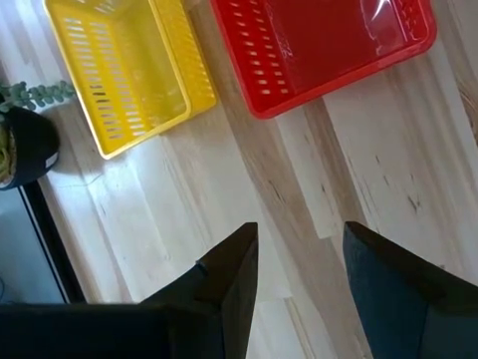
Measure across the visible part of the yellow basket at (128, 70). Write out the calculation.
True span ~ 11.7 cm
Edge pixels: (71, 81), (194, 35)
Span in the image = sqrt((194 - 71)**2 + (81 - 35)**2) = 131 px
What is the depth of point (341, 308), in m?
0.283
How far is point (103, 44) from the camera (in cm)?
31.3
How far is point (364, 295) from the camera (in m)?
0.087
